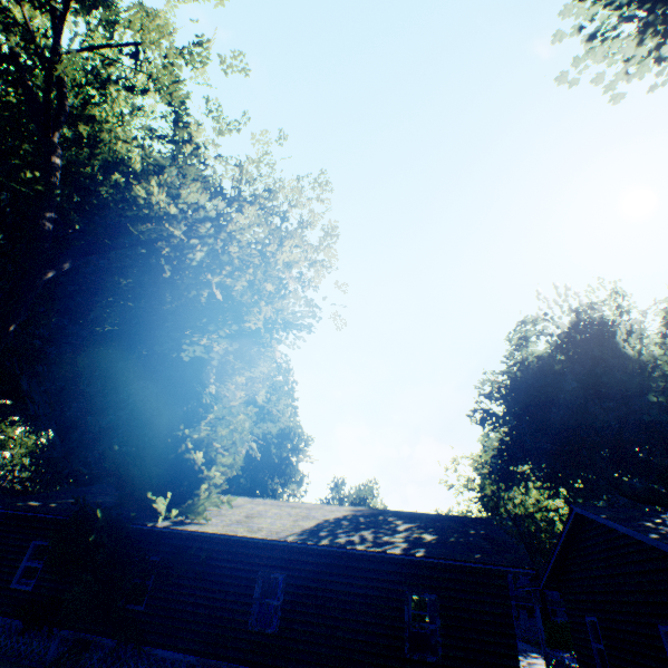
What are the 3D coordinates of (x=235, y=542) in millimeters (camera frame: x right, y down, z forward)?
(-3655, 7711, 13105)

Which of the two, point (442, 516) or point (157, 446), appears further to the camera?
point (442, 516)

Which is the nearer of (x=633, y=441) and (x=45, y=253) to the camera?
(x=45, y=253)

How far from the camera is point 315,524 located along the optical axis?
45.4 feet

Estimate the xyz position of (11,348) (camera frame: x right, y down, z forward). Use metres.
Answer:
(-11.34, 0.50, 12.25)

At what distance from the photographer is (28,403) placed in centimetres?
1107

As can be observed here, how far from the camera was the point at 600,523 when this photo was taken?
12.2m

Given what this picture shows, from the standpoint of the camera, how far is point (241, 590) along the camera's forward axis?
40.0 ft

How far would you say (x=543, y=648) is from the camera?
18.0 m

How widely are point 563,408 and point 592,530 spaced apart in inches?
557

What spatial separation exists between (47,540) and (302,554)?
10882 mm

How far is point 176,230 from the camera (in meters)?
10.2

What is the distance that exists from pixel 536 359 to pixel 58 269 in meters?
32.3

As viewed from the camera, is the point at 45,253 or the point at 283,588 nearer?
the point at 45,253

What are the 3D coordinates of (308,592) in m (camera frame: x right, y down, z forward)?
(-0.87, 8.59, 11.83)

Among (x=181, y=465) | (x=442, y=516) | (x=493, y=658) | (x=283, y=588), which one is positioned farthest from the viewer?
(x=442, y=516)

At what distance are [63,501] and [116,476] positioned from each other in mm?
3979

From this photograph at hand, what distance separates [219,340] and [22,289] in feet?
20.4

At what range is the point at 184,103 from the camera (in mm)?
12945

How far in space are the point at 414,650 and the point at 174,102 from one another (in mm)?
26928

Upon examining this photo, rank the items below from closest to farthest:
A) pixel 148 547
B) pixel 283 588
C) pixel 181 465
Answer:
1. pixel 283 588
2. pixel 148 547
3. pixel 181 465

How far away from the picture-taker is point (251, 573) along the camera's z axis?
1244cm

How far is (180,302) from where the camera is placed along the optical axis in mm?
11286
